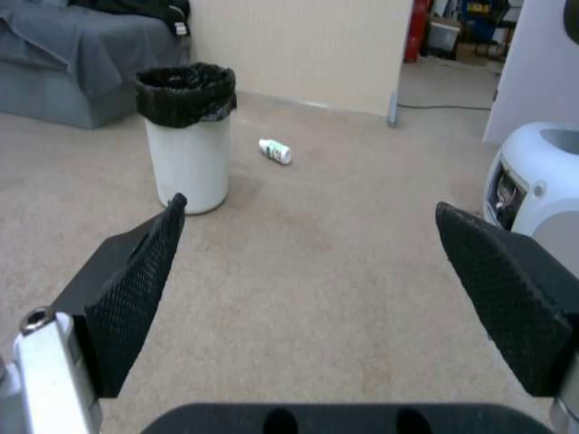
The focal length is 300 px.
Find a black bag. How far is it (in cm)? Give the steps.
Position in the image: (181, 97)
Edge pixels: (136, 102), (234, 89)
Apparent size = √((234 - 136)² + (102 - 89)²) = 99 px
Real size ≈ 22.8 cm
Depth = focal length · real size / apparent size = 300 · 22.8 / 99 = 69.1 cm
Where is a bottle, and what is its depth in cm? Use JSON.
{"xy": [276, 151], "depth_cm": 105.5}
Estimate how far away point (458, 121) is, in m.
1.71
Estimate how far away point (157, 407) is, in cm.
43.0
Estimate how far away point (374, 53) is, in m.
1.53
